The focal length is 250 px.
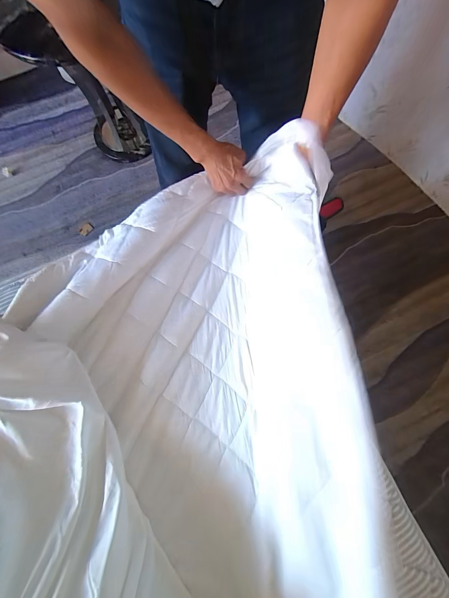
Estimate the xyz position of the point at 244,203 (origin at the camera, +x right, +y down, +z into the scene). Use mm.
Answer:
(49, -234, 619)

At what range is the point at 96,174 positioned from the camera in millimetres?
1321

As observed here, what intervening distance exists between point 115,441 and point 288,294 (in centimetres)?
49.4

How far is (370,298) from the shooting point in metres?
1.215

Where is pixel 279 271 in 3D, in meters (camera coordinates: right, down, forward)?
(0.114, -0.056, 0.525)

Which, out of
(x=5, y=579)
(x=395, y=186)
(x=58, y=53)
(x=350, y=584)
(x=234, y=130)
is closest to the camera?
(x=350, y=584)

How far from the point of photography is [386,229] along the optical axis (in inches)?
48.01

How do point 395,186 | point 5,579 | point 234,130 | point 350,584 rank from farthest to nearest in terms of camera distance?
point 234,130, point 395,186, point 5,579, point 350,584

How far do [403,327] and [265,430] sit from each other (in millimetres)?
976

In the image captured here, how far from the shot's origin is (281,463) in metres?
0.484

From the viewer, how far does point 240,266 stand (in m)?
0.619

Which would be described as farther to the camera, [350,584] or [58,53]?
[58,53]

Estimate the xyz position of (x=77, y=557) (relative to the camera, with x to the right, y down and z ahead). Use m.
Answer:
(-0.265, 0.467, 0.460)

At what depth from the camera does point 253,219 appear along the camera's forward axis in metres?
0.599

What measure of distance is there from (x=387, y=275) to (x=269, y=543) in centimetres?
116.0

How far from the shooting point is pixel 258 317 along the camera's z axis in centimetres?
57.3

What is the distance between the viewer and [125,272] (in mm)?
595

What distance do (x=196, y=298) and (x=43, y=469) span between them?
1.589 feet

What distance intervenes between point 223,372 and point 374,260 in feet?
3.366

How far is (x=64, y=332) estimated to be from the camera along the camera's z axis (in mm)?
584

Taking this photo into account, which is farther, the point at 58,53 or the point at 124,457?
the point at 58,53

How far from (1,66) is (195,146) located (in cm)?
182.3

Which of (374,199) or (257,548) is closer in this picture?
(257,548)
